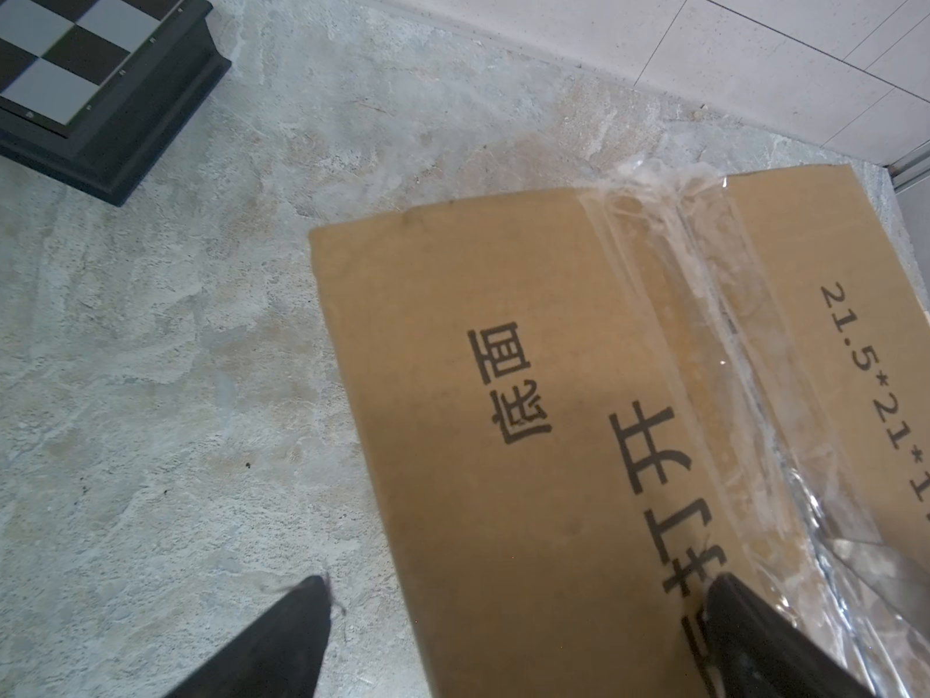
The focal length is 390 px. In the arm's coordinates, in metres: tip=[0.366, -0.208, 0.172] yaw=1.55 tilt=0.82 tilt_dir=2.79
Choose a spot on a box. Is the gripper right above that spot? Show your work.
Box: pixel (707, 415)
Spot straight below the gripper: (513, 597)
Error right in the image ≈ 0.047 m
Error up in the image ≈ 0.040 m
Image right, in the arm's axes = (cos(yaw), sin(yaw)) = (cos(1.55), sin(1.55)) = (0.021, 1.000)
Image up, in the arm's axes = (-sin(yaw), cos(yaw)) = (-1.000, 0.021)
Move = error right × image right + error up × image up = 0.047 × (0.021, 1.000) + 0.040 × (-1.000, 0.021) = (-0.039, 0.048) m
Goal = tip + move = (0.366, -0.208) + (-0.039, 0.048) = (0.327, -0.160) m
Length of the move = √((-0.039)² + 0.048²) = 0.062 m
Lined up (within 0.02 m)? 0.062 ≥ 0.02, so no
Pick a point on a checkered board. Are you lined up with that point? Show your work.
Checkered board: pixel (53, 47)
Spot straight below the gripper: (513, 597)
Error right in the image ≈ -0.213 m
Error up in the image ≈ 0.238 m
Image right, in the arm's axes = (cos(yaw), sin(yaw)) = (cos(1.55), sin(1.55)) = (0.021, 1.000)
Image up, in the arm's axes = (-sin(yaw), cos(yaw)) = (-1.000, 0.021)
Move = error right × image right + error up × image up = -0.213 × (0.021, 1.000) + 0.238 × (-1.000, 0.021) = (-0.242, -0.208) m
Goal = tip + move = (0.366, -0.208) + (-0.242, -0.208) = (0.124, -0.416) m
Length of the move = √((-0.242)² + (-0.208)²) = 0.319 m
Lined up (within 0.02 m)? 0.319 ≥ 0.02, so no
